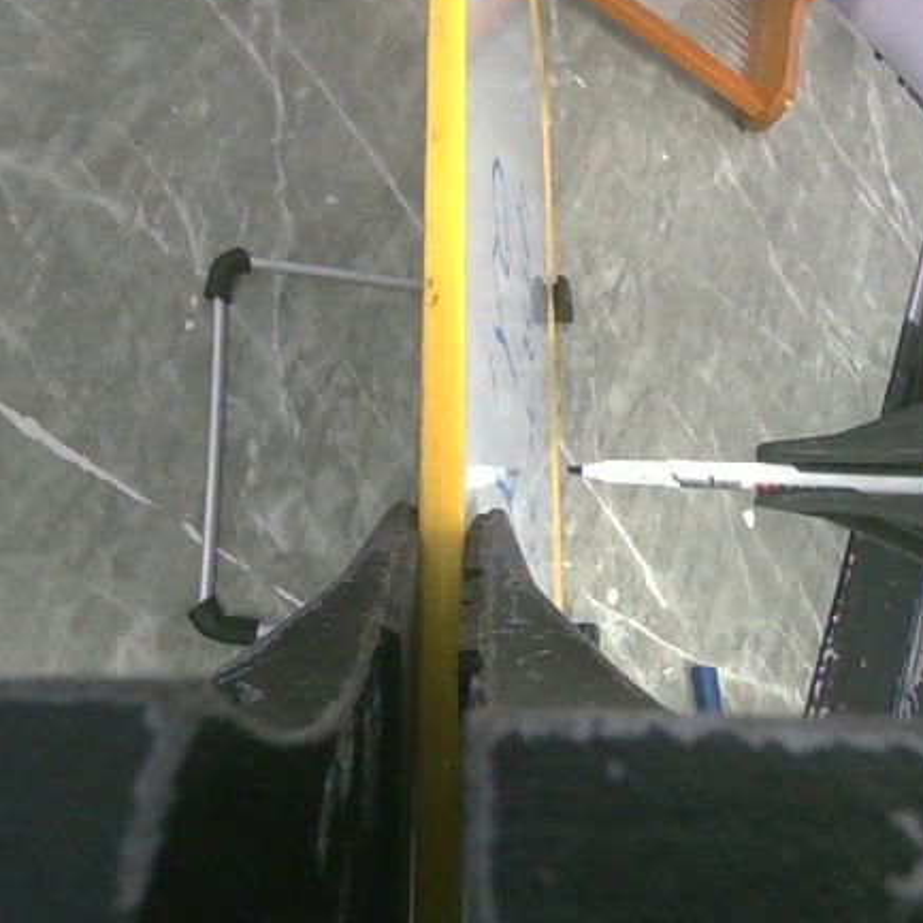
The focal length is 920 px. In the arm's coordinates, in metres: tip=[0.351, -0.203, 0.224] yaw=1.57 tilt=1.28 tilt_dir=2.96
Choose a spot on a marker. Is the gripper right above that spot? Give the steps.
Marker: pixel (759, 476)
Going straight down, the gripper lands at: (170, 641)
Error right in the picture ≈ 0.165 m
Error up in the picture ≈ 0.054 m
Picture right, in the arm's axes = (cos(yaw), sin(yaw)) = (cos(1.57), sin(1.57)) = (0.001, 1.000)
Picture up, in the arm's axes = (-sin(yaw), cos(yaw)) = (-1.000, 0.001)
Move = error right × picture right + error up × picture up = 0.165 × (0.001, 1.000) + 0.054 × (-1.000, 0.001) = (-0.054, 0.165) m
New position = tip + move = (0.351, -0.203) + (-0.054, 0.165) = (0.297, -0.038) m
Distance to move = √((-0.054)² + 0.165²) = 0.174 m
Lined up (within 0.02 m)? 0.174 ≥ 0.02, so no
